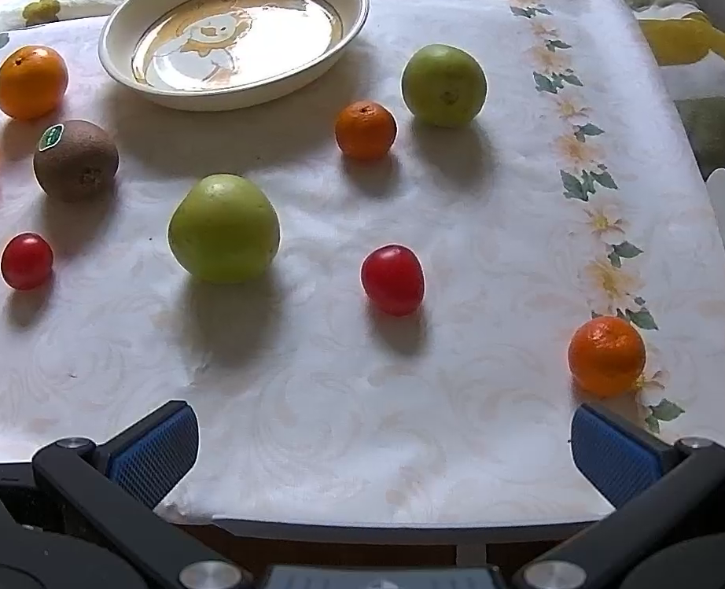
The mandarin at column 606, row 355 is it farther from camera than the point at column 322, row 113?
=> no
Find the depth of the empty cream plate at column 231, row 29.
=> ~16.2 inches
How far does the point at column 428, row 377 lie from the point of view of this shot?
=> ~10.8 inches
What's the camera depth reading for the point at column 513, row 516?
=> ~9.3 inches
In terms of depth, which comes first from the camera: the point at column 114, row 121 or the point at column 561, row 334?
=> the point at column 561, row 334
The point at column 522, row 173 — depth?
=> ~13.4 inches
